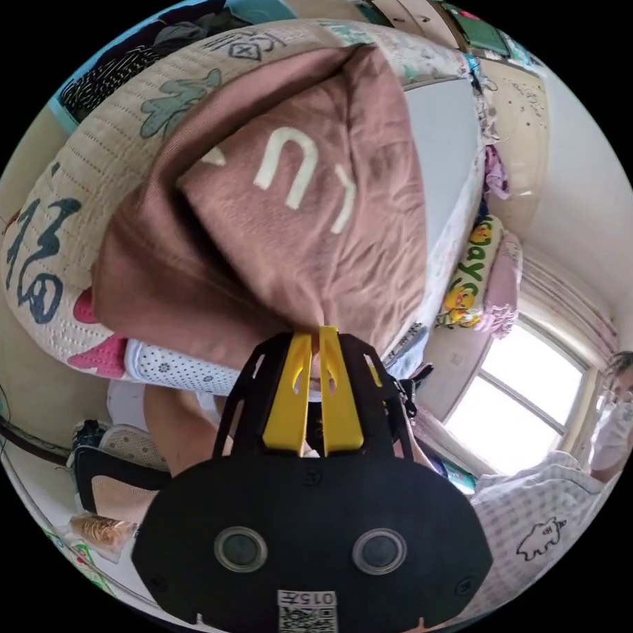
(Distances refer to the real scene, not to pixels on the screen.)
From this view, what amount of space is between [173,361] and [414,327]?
2.625 ft

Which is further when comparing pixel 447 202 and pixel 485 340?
pixel 485 340

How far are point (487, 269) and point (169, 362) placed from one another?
1605mm

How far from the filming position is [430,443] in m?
1.12

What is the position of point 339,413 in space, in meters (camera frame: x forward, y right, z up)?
(0.069, 0.009, -0.037)

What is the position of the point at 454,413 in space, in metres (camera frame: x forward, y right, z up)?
(1.409, 1.286, -0.886)

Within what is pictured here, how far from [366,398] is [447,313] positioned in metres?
1.54

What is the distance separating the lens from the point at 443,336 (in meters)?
1.54

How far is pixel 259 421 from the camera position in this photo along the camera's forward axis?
0.06 meters

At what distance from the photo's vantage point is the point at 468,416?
1.33 meters

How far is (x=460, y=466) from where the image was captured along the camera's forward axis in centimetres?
93.6

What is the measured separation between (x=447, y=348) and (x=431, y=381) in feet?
1.08

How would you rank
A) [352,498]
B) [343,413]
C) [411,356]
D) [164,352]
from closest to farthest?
1. [352,498]
2. [343,413]
3. [164,352]
4. [411,356]

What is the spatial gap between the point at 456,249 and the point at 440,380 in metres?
1.10

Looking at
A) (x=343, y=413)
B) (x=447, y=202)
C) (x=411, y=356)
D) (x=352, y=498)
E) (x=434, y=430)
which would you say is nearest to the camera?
(x=352, y=498)

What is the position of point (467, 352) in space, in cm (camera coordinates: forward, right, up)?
(140.0, 133.3, -30.9)

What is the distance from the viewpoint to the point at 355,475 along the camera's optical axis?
4.4cm

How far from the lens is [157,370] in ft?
0.40

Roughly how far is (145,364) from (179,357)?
0.096 ft

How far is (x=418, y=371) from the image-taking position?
3.340 ft

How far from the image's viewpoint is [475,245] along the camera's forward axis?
1.09 metres

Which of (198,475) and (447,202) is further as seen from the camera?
(447,202)

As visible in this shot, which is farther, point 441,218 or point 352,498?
point 441,218
